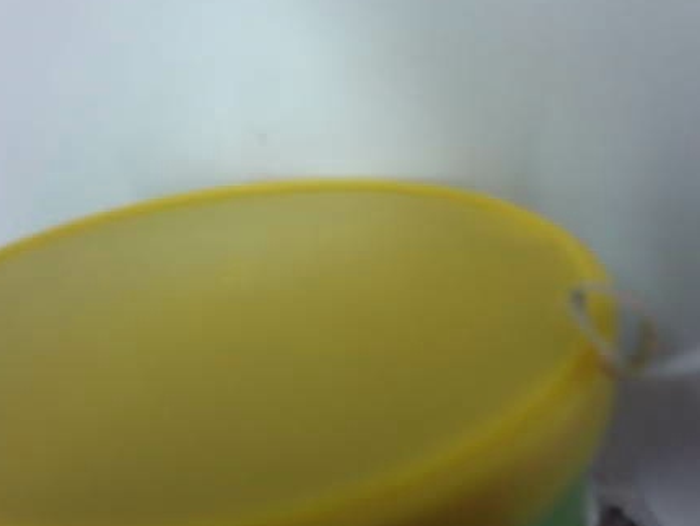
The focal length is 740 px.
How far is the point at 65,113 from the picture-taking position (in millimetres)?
120

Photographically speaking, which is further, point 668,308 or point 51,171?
point 51,171

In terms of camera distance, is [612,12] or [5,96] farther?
[5,96]

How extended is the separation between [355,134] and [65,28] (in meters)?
0.048

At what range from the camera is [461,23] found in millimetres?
96

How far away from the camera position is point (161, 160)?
0.387 feet

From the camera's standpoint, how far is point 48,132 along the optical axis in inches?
4.81

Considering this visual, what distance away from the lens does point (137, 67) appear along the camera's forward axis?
4.45 inches

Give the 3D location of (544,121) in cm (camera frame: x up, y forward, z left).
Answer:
(1.9, 9.7, -2.6)

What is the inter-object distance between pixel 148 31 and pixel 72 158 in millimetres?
26

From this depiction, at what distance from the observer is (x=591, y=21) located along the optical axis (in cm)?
9.1

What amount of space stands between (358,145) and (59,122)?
50 mm

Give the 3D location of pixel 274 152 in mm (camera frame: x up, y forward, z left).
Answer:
(17, 112, 11)

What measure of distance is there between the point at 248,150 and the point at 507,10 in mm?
43

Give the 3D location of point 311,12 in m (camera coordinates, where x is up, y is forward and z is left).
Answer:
(0.035, 0.101, 0.005)

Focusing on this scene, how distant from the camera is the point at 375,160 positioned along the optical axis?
107 mm

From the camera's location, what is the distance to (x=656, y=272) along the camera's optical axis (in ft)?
0.328

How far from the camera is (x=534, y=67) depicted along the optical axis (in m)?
0.095

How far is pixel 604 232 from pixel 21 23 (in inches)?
3.66

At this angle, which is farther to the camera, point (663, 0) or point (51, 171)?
point (51, 171)

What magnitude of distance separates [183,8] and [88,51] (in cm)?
1.8
